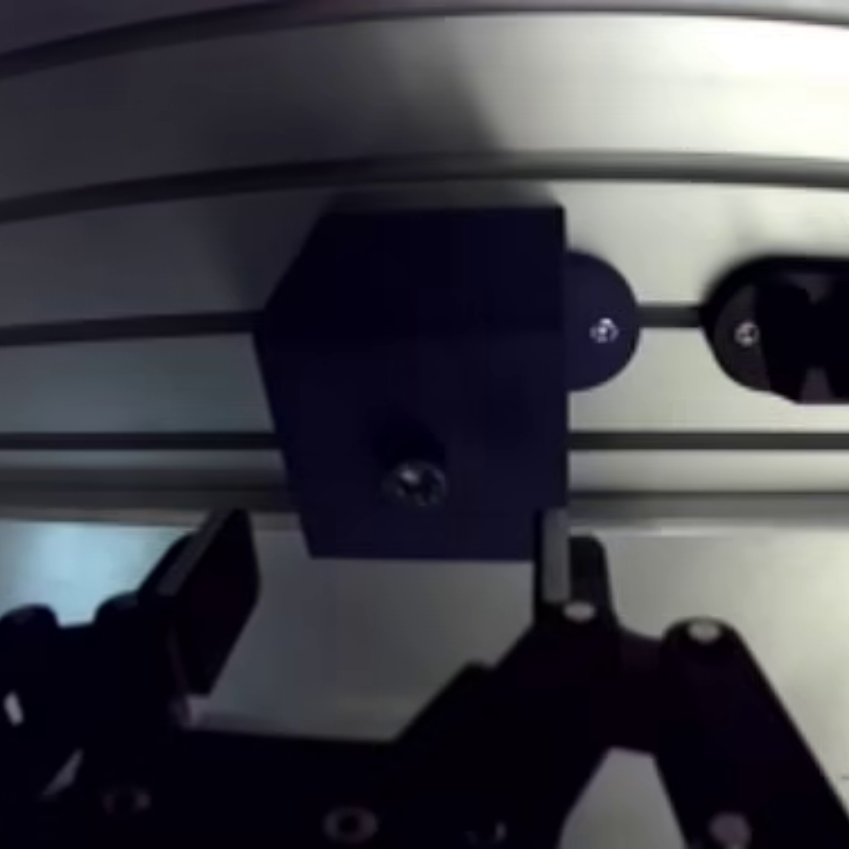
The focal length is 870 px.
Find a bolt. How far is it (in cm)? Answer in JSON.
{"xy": [418, 479], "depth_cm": 21.7}
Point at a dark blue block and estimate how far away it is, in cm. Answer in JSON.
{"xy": [407, 337], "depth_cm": 19.6}
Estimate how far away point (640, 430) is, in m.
0.303
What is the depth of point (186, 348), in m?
0.280
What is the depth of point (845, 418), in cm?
29.1
